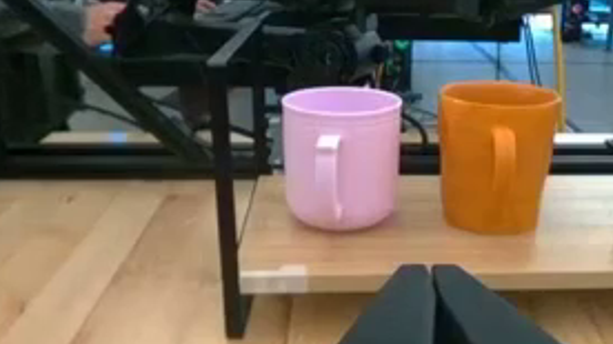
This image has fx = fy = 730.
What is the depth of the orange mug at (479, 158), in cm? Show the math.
Real size ≈ 7.7 cm
Endpoints: (440, 158), (549, 158)
Size in pixels = 549 − 440 = 109 px
Depth = focal length × real size ÷ size in pixels = 730 × 7.7 ÷ 109 = 51.6 cm
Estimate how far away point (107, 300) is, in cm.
51.6
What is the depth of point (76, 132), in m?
0.907
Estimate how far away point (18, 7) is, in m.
0.701
